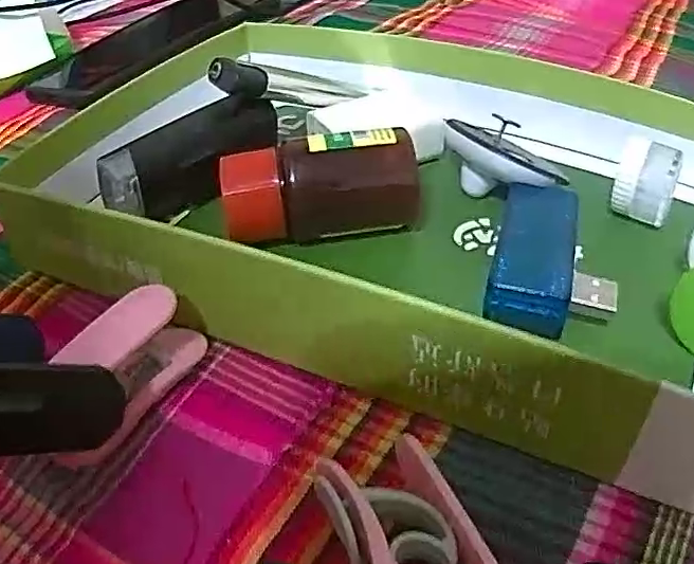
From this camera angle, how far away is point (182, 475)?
5.56 inches

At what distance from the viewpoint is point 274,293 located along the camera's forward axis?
145 mm

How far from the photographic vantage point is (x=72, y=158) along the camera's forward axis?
21.8 centimetres

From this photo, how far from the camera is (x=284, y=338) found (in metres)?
0.15

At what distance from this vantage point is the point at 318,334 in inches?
5.78

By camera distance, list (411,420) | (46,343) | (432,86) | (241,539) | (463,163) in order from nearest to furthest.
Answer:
(241,539) → (411,420) → (46,343) → (463,163) → (432,86)

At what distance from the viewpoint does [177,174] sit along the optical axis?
0.20 meters

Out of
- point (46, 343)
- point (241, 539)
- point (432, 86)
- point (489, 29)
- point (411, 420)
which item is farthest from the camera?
point (489, 29)

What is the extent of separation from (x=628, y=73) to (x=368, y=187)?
0.685ft

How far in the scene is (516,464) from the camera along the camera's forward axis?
0.449 feet

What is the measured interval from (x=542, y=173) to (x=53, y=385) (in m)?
0.15

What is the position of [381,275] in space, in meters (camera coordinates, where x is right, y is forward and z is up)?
(0.010, 0.186, 0.002)

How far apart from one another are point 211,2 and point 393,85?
216mm

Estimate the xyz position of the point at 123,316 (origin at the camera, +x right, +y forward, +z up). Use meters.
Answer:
(-0.053, 0.148, -0.007)

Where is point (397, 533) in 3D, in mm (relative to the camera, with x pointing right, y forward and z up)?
(9, 121, -49)

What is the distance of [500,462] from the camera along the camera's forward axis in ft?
0.45

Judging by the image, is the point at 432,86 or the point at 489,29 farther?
the point at 489,29

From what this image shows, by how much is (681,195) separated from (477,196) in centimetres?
7.7

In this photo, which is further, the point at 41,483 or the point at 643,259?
the point at 643,259

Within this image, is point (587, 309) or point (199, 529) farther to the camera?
point (587, 309)

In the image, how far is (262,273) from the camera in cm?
14.3

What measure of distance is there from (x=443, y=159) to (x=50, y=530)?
176 mm

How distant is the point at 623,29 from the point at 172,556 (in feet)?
1.31
